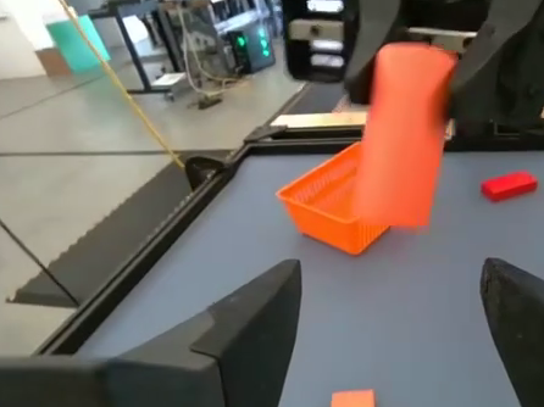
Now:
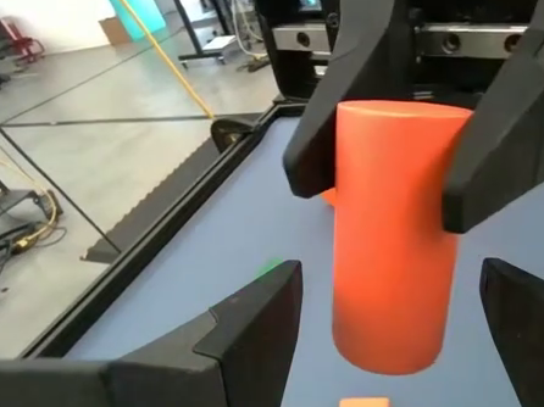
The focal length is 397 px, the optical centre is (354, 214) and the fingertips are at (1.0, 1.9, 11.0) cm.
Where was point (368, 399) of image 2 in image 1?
[357, 391]
